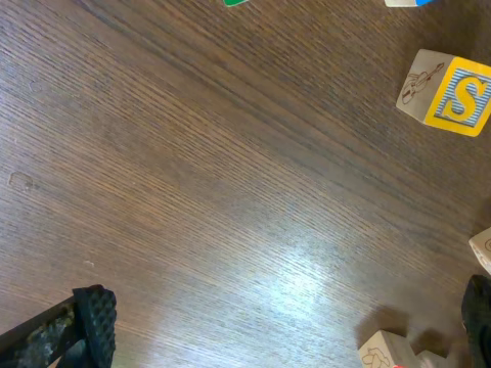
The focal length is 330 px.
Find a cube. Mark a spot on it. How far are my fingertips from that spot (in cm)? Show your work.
Where the fingertips would meet: at (275, 302), depth: about 9.5 cm
Cube: at (454, 87), depth: about 14.3 cm
Forward = object depth - fingertip depth = 14.3 - 9.5 = 4.8 cm
Right of the fingertips: about 7.7 cm
Down from the fingertips: about -7.6 cm
Straight-line distance = sqrt(forward^2 + right^2 + down^2) = sqrt(4.8^2 + 7.7^2 + (-7.6)^2) = 11.8 cm
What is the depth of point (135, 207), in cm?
18.9
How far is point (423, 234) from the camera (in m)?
0.220
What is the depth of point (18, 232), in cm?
19.0
